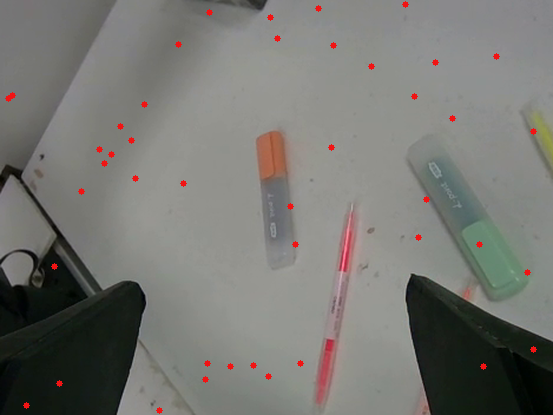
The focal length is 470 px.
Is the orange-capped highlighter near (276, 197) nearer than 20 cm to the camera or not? No
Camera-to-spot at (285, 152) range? 40.1 cm
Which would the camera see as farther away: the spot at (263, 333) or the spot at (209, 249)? The spot at (209, 249)
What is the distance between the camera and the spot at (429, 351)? 12.4 cm
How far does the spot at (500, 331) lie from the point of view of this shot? 9.3 cm
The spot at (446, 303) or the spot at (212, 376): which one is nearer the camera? The spot at (446, 303)
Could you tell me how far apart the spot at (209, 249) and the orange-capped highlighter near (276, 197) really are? 8.6 cm
